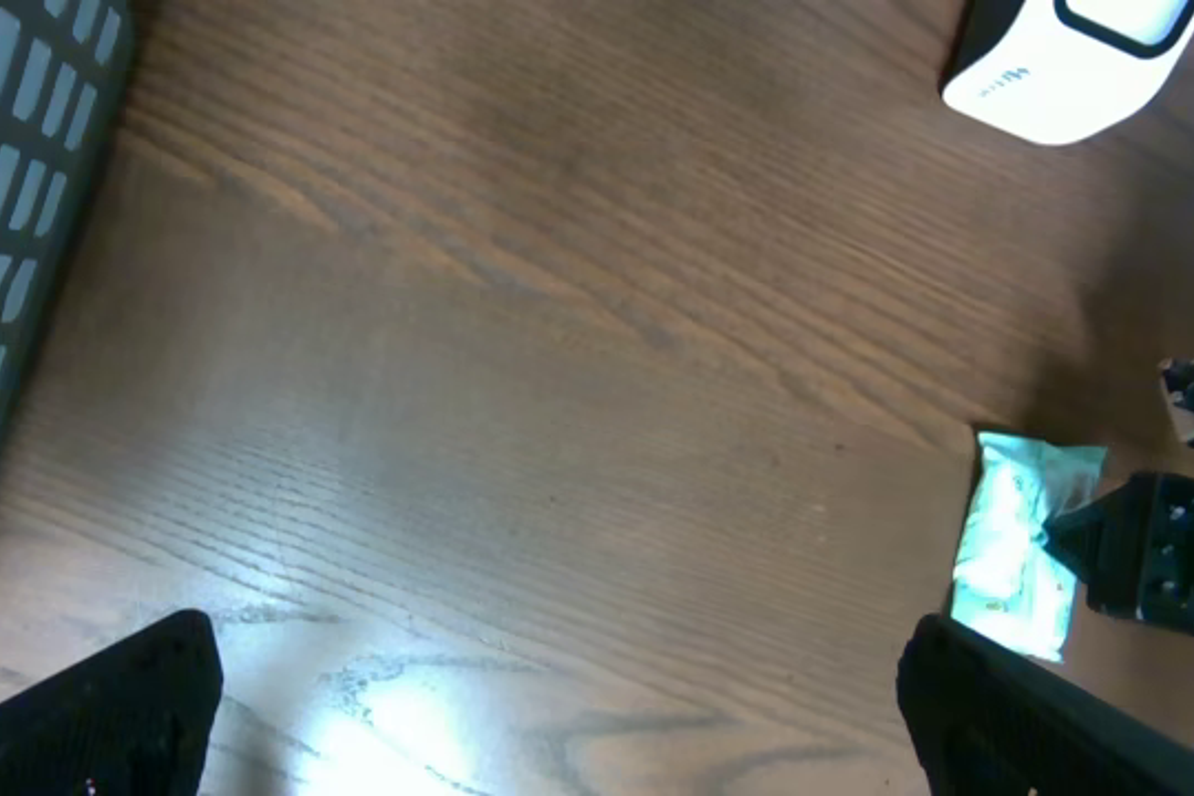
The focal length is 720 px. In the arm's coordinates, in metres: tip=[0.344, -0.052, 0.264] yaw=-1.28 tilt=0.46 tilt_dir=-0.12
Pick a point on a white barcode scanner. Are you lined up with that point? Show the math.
White barcode scanner: pixel (1064, 63)
Where the gripper would land: (445, 444)
Gap right in the picture ≈ 0.297 m
Gap up in the picture ≈ 0.194 m
Picture right, in the arm's axes = (cos(yaw), sin(yaw)) = (cos(-1.28), sin(-1.28)) = (0.287, -0.958)
Picture up, in the arm's axes = (-sin(yaw), cos(yaw)) = (0.958, 0.287)
Move = gap right × picture right + gap up × picture up = 0.297 × (0.287, -0.958) + 0.194 × (0.958, 0.287) = (0.271, -0.229) m
New position = tip + move = (0.344, -0.052) + (0.271, -0.229) = (0.615, -0.281) m
Length of the move = √(0.271² + (-0.229)²) = 0.355 m
Lined up (within 0.02 m)? 0.355 ≥ 0.02, so no
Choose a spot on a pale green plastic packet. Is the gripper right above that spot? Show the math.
Pale green plastic packet: pixel (1016, 589)
Where the gripper would land: (445, 444)
Gap right in the picture ≈ 0.344 m
Gap up in the picture ≈ -0.091 m
Picture right, in the arm's axes = (cos(yaw), sin(yaw)) = (cos(-1.28), sin(-1.28)) = (0.287, -0.958)
Picture up, in the arm's axes = (-sin(yaw), cos(yaw)) = (0.958, 0.287)
Move = gap right × picture right + gap up × picture up = 0.344 × (0.287, -0.958) + (-0.091) × (0.958, 0.287) = (0.012, -0.356) m
New position = tip + move = (0.344, -0.052) + (0.012, -0.356) = (0.356, -0.408) m
Length of the move = √(0.012² + (-0.356)²) = 0.356 m
Lined up (within 0.02 m)? 0.356 ≥ 0.02, so no
